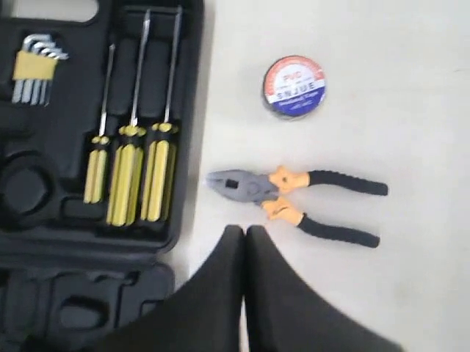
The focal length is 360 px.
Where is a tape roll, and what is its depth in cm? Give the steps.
Position in the image: (294, 86)
Edges: (263, 86), (326, 86)
Size in pixels = 326 - 263 = 63 px
Actual size ~ 5.2 cm
Distance from the camera = focal length * actual size / size in pixels = 360 * 5.2 / 63 = 29.7 cm
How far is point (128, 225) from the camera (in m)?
0.29
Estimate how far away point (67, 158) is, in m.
0.29
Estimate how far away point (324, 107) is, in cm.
31.7
